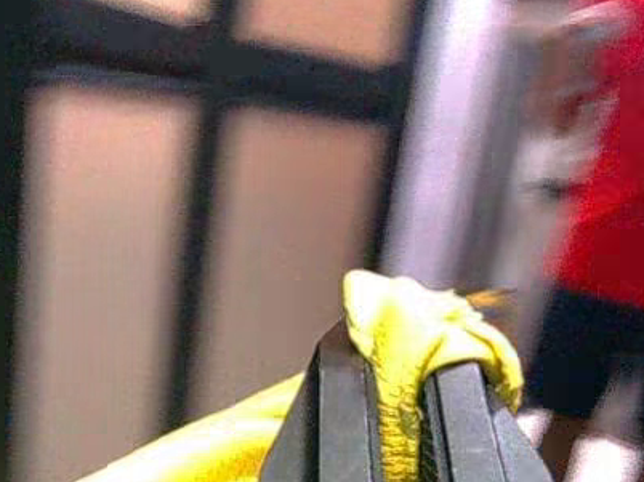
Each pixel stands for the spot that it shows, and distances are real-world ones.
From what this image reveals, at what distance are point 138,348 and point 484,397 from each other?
791 mm

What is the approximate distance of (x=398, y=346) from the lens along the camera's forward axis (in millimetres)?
86

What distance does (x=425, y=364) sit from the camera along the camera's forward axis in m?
0.084

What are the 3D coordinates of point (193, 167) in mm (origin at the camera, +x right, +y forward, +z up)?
(-163, 815, 92)

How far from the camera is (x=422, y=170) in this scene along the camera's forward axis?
43.37 inches

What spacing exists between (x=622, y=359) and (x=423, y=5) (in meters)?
0.660

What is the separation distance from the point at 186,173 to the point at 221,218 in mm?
81

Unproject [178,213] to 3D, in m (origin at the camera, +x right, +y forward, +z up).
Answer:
(-0.182, 0.816, 0.034)

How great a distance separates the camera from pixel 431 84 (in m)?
1.064

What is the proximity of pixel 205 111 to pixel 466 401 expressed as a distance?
76.9 centimetres

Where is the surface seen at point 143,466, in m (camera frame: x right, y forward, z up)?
(-0.032, 0.113, -0.040)

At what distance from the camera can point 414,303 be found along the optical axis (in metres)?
0.093

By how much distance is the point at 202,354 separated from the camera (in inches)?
34.91

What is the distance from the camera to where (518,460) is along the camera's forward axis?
0.243 ft

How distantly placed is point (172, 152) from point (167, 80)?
0.086m

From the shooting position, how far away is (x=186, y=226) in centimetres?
82.7

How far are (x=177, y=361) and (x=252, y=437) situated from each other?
0.785m

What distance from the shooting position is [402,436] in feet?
0.263
